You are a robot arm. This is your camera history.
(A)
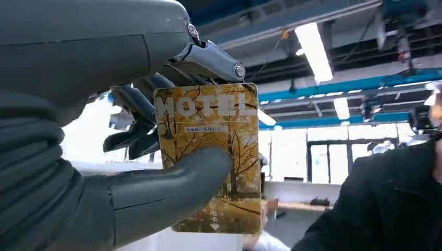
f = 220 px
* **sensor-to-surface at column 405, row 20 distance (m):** 1.63
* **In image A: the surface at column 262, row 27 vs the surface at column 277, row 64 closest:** surface at column 262, row 27
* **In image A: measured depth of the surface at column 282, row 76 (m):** 3.51
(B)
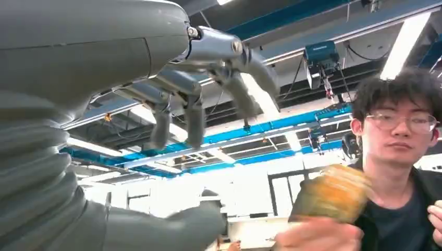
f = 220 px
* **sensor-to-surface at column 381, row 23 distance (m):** 1.93
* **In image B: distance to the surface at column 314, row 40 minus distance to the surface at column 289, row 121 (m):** -1.81
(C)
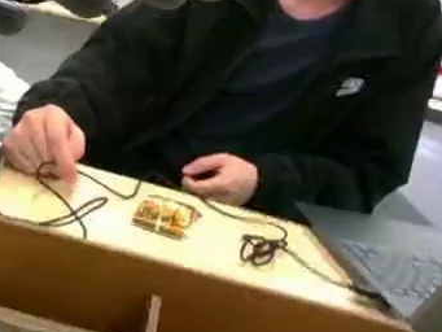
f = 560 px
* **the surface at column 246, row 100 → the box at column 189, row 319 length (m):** 0.69
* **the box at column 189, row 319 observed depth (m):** 0.20
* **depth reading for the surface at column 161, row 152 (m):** 0.89
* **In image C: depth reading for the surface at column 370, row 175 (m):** 0.89
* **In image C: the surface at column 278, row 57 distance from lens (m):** 0.86
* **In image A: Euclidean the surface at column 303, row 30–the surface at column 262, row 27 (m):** 0.42
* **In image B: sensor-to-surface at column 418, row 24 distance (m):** 1.96
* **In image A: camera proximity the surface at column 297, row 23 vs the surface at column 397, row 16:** surface at column 397, row 16
